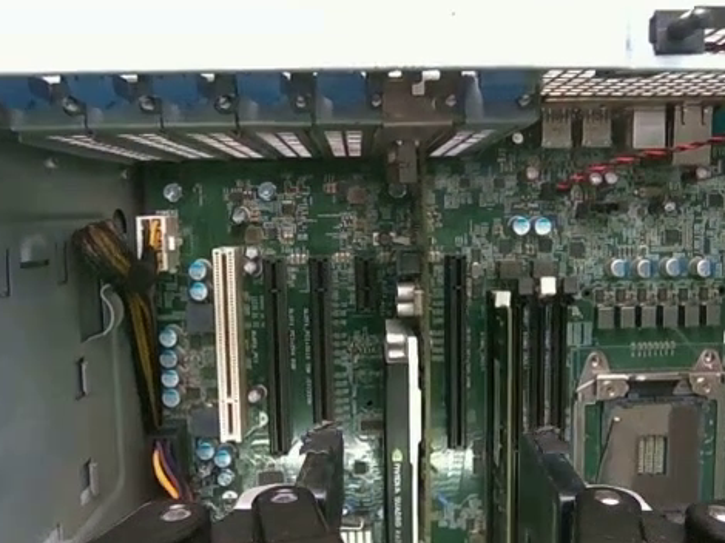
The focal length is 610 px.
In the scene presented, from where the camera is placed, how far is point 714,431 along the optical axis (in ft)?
0.940

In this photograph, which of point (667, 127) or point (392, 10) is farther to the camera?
point (667, 127)

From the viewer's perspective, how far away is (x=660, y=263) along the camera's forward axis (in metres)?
0.276

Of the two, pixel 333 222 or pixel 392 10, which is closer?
pixel 392 10

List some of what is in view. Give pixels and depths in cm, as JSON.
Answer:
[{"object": "gpu", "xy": [401, 440], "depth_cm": 21.2}]

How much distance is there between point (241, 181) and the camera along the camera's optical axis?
0.275 meters

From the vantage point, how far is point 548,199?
27.6 centimetres

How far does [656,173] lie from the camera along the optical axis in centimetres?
27.5

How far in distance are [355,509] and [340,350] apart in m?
0.077

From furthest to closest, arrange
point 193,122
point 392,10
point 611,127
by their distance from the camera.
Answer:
point 611,127
point 193,122
point 392,10

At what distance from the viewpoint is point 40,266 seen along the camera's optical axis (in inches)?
7.79

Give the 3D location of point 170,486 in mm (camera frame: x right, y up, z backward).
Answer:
(-77, -87, -250)

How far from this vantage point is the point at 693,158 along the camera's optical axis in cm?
24.5

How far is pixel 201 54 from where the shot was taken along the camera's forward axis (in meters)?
0.124

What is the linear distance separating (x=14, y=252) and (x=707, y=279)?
0.930 feet

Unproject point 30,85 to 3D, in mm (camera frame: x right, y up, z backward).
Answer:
(-82, 46, -153)

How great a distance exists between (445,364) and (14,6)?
21.3 centimetres

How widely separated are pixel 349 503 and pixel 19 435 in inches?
6.07
